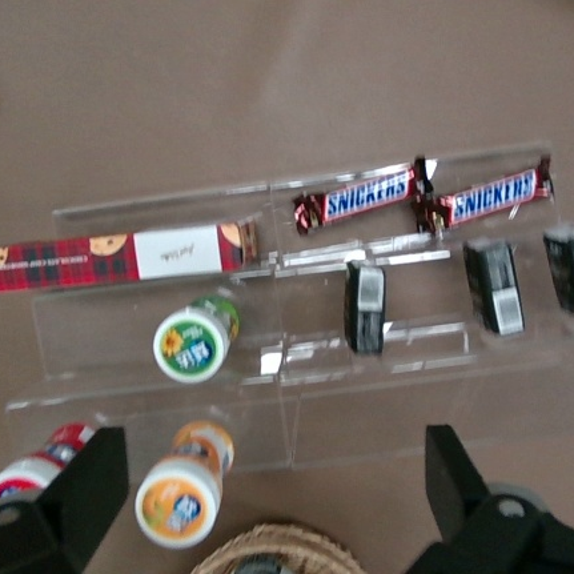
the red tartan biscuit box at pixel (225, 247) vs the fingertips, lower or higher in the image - higher
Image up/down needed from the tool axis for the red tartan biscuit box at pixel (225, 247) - up
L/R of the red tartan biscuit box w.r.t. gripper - left
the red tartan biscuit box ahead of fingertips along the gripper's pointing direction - 29.5 cm
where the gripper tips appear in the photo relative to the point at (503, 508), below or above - above
